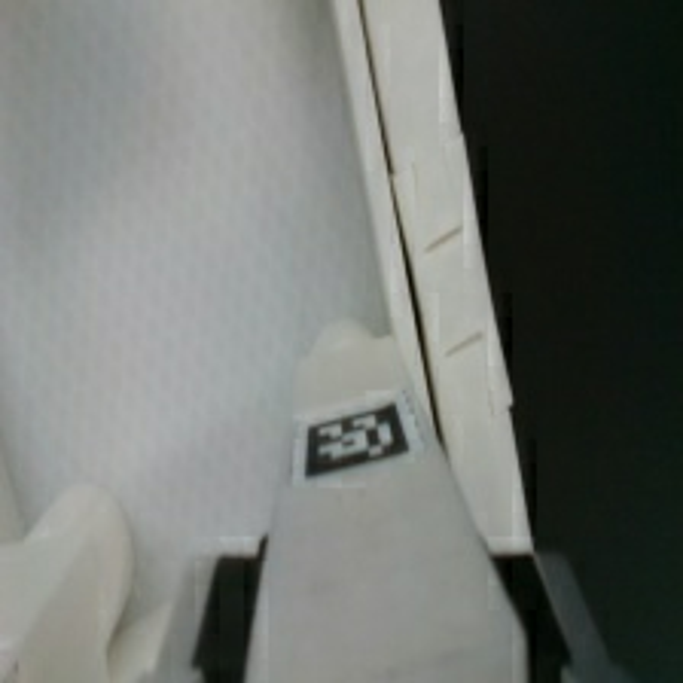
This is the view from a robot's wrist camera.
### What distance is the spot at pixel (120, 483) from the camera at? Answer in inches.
Around 7.1 in

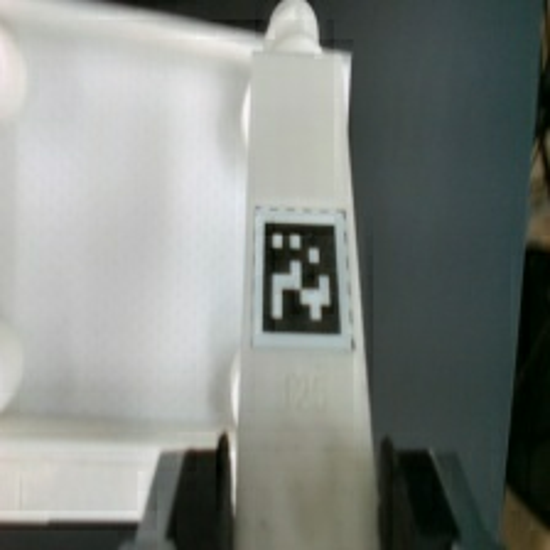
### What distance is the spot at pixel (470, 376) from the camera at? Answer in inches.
Around 11.8 in

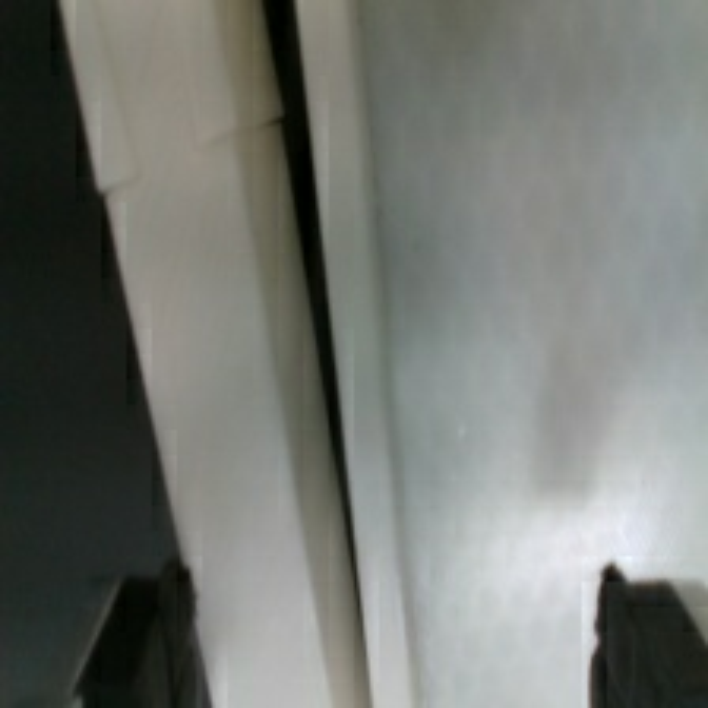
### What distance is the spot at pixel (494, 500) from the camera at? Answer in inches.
Around 4.1 in

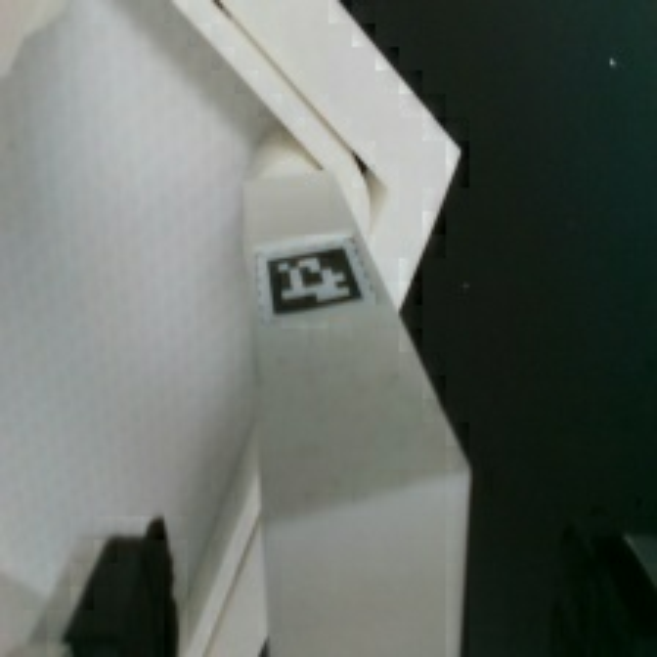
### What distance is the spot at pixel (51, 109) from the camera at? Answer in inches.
Around 6.8 in

